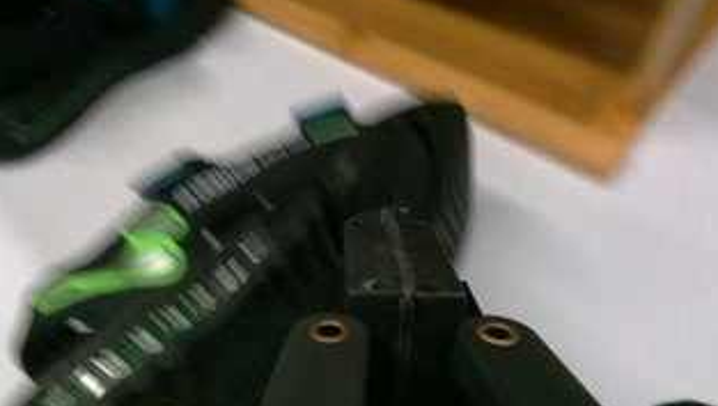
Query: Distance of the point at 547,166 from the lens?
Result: 236 millimeters
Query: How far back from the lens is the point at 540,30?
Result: 295 millimeters
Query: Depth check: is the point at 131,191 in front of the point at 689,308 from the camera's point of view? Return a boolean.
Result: false
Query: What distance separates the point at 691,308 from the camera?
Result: 190 millimeters
